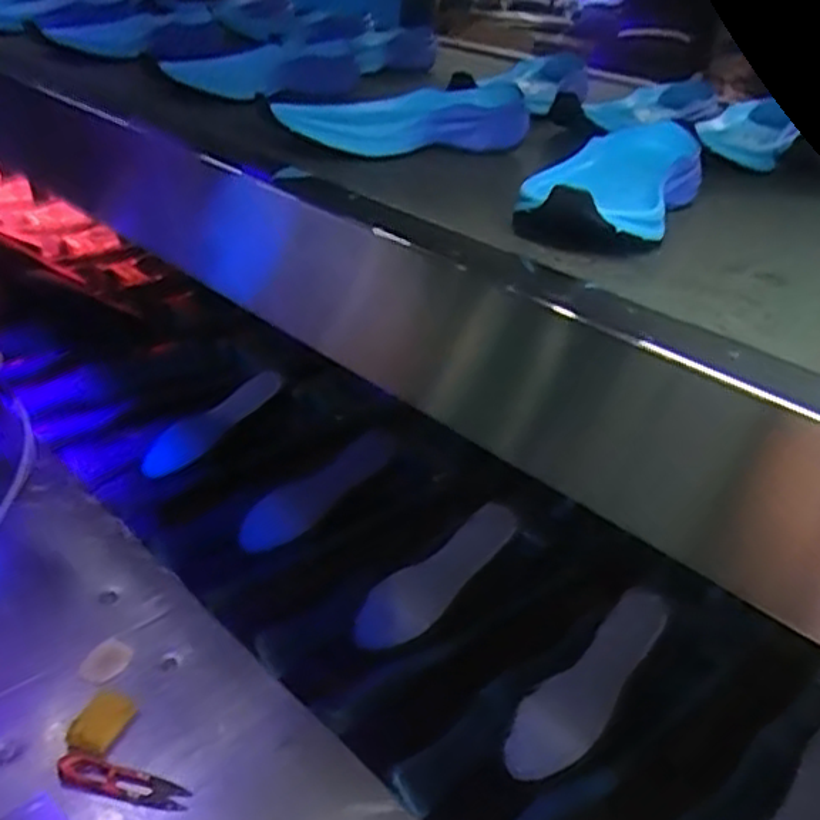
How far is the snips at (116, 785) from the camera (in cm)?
64.7
